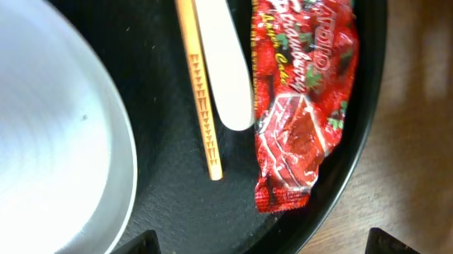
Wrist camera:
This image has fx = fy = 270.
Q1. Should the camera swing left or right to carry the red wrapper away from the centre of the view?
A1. left

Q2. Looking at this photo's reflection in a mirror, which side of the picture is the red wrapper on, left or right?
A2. left

